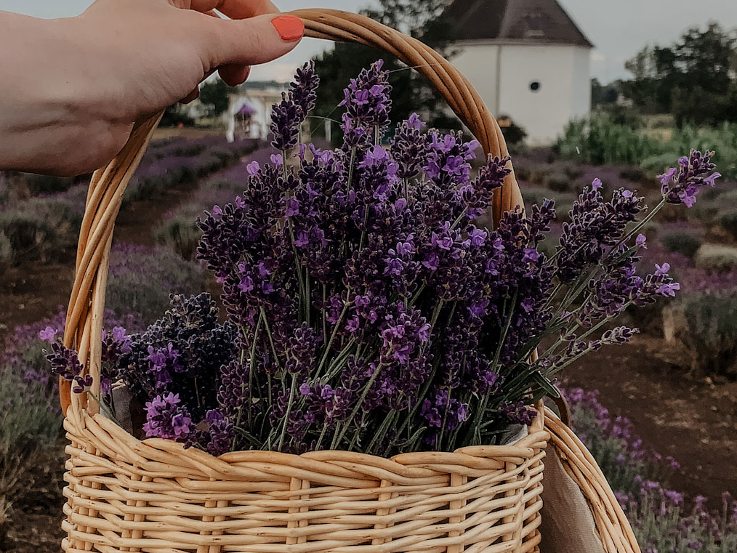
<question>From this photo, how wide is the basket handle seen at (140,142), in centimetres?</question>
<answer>19.5 centimetres</answer>
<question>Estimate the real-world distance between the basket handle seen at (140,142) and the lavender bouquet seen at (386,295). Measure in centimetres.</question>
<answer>13.1 centimetres</answer>
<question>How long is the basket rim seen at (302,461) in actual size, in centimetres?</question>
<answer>17.2 centimetres</answer>
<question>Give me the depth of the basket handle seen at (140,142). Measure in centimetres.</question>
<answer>50.8 centimetres</answer>
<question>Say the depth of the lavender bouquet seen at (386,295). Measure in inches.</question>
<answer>18.4 inches</answer>
